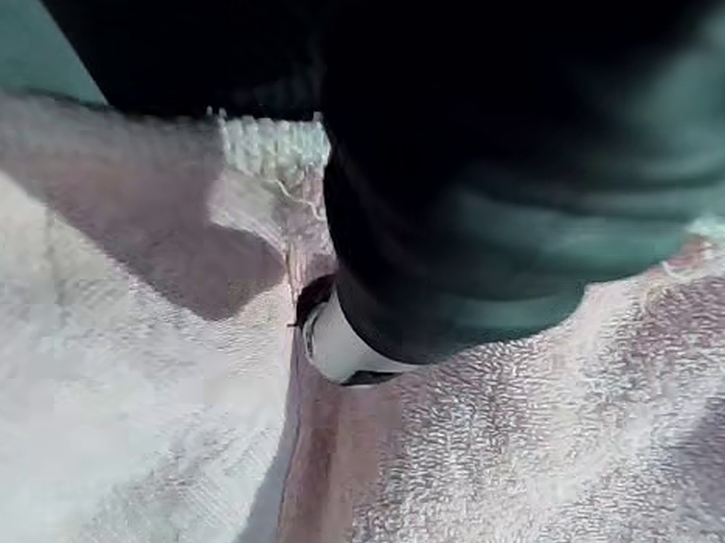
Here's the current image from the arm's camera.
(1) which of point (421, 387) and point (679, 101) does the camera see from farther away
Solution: point (421, 387)
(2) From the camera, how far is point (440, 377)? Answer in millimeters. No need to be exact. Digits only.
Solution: 122
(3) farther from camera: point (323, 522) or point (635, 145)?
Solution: point (323, 522)
